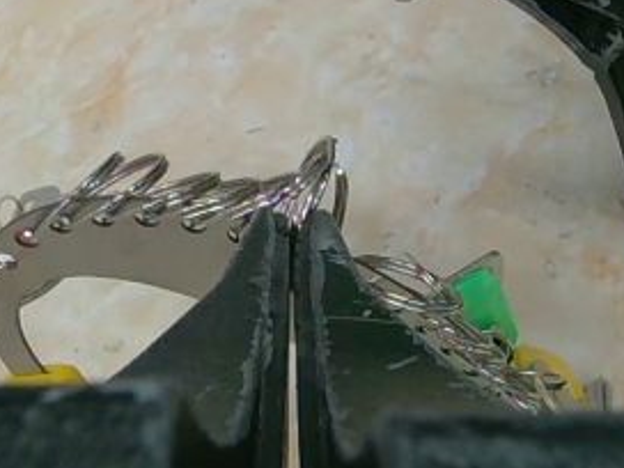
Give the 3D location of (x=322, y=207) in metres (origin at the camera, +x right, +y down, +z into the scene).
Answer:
(0.002, -0.005, 0.152)

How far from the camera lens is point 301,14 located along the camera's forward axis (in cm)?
40.9

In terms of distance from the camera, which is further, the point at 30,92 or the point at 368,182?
the point at 30,92

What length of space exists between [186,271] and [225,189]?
17 millimetres

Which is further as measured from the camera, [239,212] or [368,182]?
[368,182]

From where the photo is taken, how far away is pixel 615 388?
0.261 m

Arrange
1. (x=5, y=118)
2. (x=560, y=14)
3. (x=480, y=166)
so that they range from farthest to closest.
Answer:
(x=5, y=118), (x=480, y=166), (x=560, y=14)

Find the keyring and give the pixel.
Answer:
[147,216]

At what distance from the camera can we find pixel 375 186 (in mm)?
333

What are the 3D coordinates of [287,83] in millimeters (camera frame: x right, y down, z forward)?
(-11, -65, 382)

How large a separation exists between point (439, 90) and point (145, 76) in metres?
0.146

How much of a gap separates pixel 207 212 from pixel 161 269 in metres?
0.017

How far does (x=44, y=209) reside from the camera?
15.9 cm

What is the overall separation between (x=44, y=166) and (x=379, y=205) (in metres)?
0.164

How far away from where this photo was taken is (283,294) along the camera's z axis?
113mm

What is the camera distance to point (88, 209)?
157 millimetres

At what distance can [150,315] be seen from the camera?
33.0 cm

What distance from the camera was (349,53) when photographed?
38.1 cm
